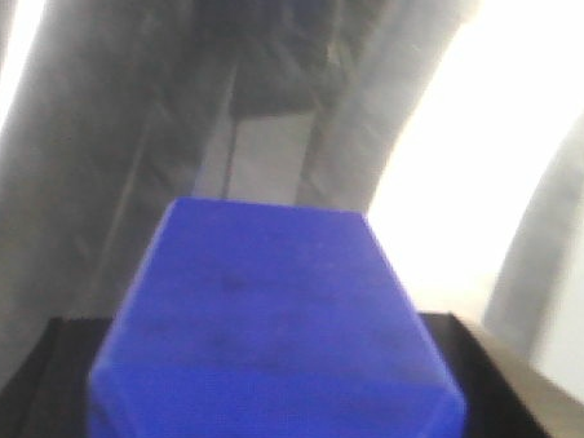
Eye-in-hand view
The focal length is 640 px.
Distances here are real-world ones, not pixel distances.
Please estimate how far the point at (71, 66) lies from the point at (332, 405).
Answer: 18.1 centimeters
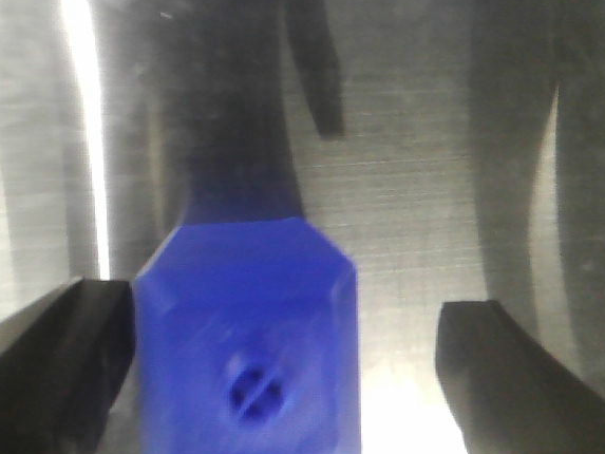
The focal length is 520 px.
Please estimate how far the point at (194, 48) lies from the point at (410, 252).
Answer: 9.8 centimeters
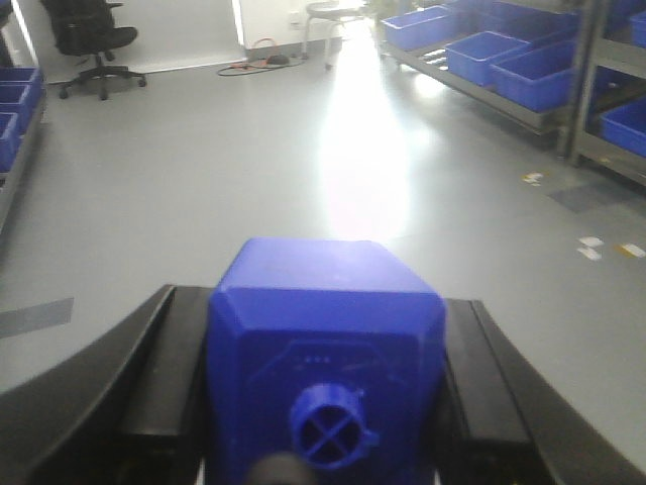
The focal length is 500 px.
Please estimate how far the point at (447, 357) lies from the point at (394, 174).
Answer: 232.6 centimeters
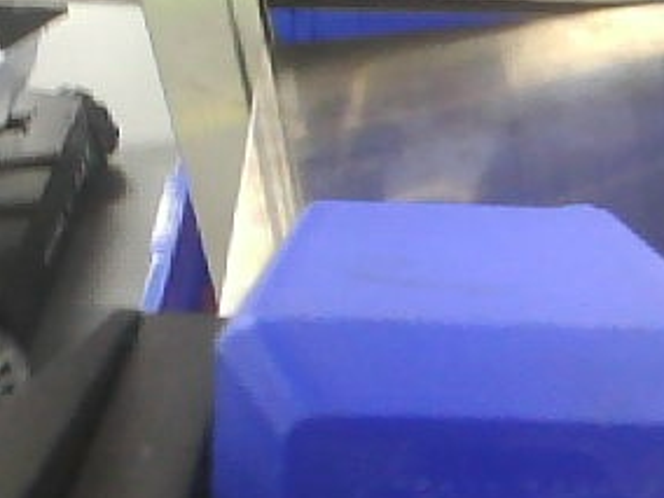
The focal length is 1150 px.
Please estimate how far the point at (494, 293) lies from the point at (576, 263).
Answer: 1.7 centimeters
